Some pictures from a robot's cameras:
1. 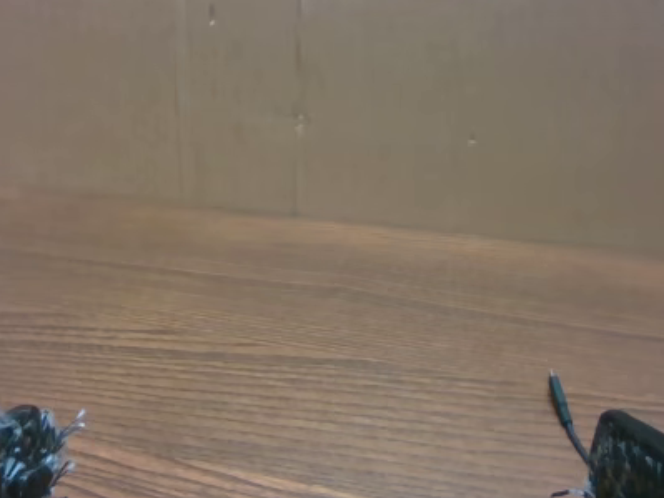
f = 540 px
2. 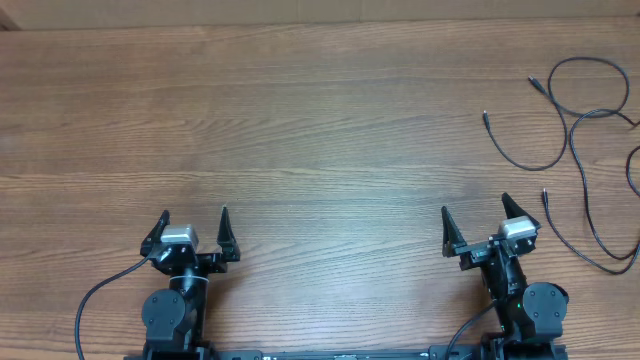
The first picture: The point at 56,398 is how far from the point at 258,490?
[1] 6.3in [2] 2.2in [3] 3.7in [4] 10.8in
1
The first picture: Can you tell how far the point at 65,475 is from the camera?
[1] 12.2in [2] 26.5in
1
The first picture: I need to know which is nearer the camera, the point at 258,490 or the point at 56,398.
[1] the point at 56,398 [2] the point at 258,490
2
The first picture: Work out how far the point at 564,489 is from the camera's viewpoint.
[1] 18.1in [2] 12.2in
2
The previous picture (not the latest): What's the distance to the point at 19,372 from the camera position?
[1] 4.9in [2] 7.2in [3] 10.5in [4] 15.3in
4
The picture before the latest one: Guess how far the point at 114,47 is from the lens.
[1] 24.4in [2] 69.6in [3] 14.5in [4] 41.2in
1
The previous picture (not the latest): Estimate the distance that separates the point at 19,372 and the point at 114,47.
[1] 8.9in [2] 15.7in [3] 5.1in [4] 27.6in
2
